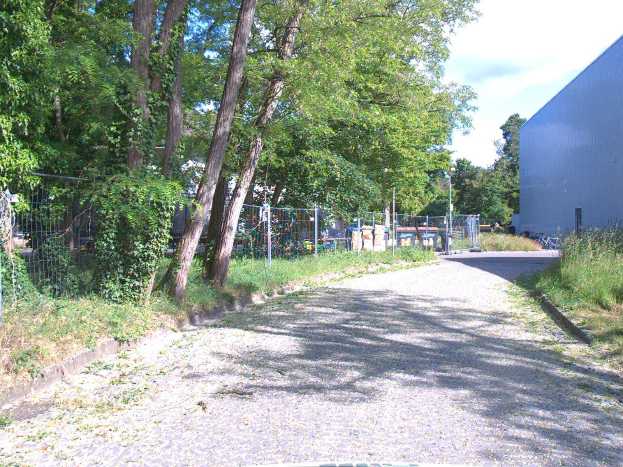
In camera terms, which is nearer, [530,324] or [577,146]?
[530,324]

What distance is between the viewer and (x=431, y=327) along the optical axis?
9.26 m

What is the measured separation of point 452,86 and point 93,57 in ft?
52.7

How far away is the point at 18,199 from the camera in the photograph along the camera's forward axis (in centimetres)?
840

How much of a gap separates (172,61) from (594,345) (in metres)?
6.63

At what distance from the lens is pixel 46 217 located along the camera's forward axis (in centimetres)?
901

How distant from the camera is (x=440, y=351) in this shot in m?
7.60

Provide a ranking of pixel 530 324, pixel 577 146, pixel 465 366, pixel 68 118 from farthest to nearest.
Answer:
pixel 577 146, pixel 68 118, pixel 530 324, pixel 465 366

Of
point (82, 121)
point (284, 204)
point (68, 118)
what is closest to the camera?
point (82, 121)

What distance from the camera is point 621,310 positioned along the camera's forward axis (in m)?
10.2

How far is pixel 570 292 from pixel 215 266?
22.7ft

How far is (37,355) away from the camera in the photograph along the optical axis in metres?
6.58

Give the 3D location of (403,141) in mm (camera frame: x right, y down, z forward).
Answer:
(4943, -4715, 33457)

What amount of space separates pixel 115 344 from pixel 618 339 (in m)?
6.41

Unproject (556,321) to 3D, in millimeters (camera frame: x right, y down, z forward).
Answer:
(3973, 1359, 10058)

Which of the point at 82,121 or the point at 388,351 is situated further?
the point at 82,121

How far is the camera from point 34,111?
781 cm

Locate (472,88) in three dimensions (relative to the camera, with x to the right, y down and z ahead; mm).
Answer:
(5781, -4953, 22336)

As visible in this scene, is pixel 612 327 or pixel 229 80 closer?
pixel 612 327

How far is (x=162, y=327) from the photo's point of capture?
9195mm

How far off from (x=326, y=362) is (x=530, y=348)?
2719 mm

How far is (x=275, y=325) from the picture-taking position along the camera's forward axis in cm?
968

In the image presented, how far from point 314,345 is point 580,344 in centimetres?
348
